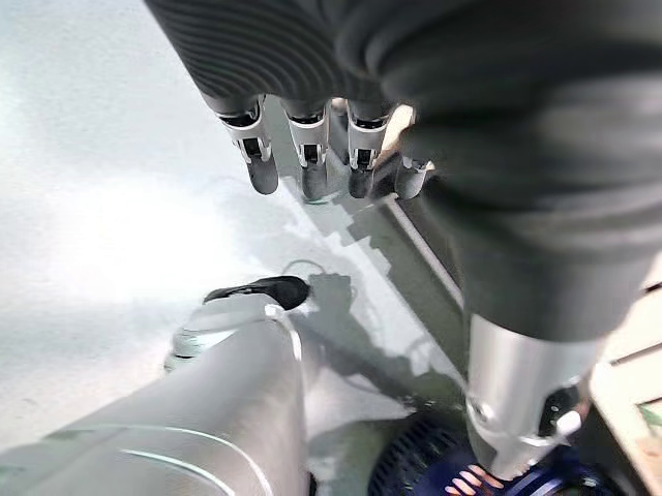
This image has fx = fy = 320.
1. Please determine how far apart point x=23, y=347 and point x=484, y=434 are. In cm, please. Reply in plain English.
Best guess: 77.5 centimetres.
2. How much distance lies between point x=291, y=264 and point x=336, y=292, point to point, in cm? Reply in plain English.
Just about 11.2 centimetres.
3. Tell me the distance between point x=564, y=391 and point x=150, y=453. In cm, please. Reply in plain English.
Approximately 11.3 centimetres.
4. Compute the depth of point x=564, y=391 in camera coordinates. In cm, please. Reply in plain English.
It's about 7.2 centimetres away.
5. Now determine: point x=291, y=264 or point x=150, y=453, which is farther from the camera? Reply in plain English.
Point x=291, y=264, I'd say.
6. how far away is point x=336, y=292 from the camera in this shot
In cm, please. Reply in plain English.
Somewhere near 67.7 centimetres.
